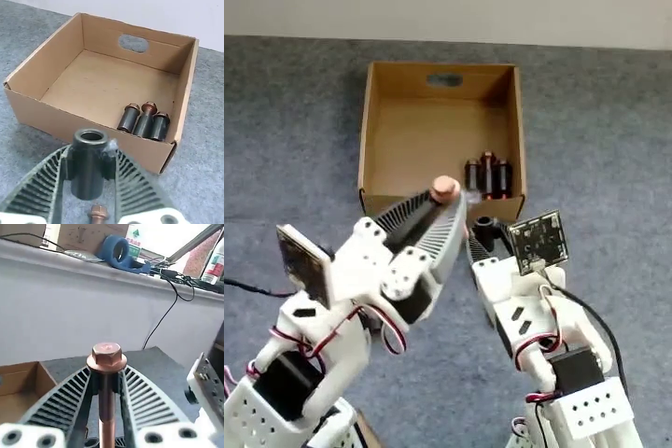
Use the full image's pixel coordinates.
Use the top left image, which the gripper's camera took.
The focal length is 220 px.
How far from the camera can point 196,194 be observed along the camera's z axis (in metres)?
0.23

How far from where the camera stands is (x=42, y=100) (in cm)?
30.5

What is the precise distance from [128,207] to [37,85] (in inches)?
9.48

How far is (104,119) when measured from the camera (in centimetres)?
28.7

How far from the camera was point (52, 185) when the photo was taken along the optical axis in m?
0.09

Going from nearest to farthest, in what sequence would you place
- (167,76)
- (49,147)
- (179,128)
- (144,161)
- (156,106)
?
(179,128), (144,161), (49,147), (156,106), (167,76)

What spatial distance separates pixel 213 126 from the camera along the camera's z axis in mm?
290

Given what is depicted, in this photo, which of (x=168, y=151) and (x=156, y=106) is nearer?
(x=168, y=151)

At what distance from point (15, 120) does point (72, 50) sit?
0.14 metres

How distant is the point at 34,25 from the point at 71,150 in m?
0.40

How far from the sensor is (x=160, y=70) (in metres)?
0.36

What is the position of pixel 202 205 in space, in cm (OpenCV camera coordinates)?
(9.0, 9.4, 22.1)

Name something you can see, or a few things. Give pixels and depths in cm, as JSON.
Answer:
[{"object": "loose bolt", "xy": [97, 214], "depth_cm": 19.7}, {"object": "sleeve", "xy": [87, 163], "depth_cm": 11.1}]

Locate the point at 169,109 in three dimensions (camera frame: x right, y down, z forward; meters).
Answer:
(0.081, -0.003, 0.304)

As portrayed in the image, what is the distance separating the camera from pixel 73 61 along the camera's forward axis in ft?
1.20

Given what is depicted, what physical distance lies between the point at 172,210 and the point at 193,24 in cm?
39.4

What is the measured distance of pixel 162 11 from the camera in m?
0.40

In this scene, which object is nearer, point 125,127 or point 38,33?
point 125,127
